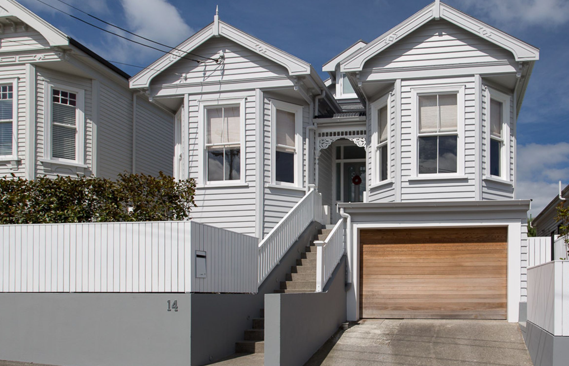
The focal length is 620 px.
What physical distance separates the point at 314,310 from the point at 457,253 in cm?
414

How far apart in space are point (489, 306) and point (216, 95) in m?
7.85

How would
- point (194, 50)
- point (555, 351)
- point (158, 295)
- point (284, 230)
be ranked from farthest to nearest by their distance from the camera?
1. point (194, 50)
2. point (284, 230)
3. point (158, 295)
4. point (555, 351)

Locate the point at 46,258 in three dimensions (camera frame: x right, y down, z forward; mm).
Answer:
(-3679, 1170, 9841)

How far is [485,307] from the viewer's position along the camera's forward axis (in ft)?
41.3

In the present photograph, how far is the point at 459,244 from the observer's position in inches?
510

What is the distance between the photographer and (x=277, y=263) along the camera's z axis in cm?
1223

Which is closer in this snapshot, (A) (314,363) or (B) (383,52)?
(A) (314,363)

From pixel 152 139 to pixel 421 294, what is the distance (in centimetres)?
999

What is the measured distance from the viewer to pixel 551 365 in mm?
7719

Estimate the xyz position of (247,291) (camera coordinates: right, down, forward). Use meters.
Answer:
(-0.63, 1.90, 10.88)

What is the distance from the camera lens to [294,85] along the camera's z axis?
14609mm

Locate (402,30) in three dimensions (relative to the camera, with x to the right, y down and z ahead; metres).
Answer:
(2.63, -3.41, 13.79)

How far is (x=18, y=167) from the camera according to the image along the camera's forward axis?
15.0 m

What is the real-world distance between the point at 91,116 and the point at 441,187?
893 cm

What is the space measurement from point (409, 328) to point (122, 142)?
9.71 metres

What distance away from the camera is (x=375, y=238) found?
13358 millimetres

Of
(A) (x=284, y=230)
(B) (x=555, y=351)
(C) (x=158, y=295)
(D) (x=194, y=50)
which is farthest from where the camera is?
(D) (x=194, y=50)

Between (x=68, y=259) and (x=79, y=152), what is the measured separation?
6539 mm

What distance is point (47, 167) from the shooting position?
1518 centimetres

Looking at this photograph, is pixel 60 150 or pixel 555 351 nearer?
pixel 555 351

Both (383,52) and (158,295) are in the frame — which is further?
(383,52)

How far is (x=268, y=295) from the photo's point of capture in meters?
8.84
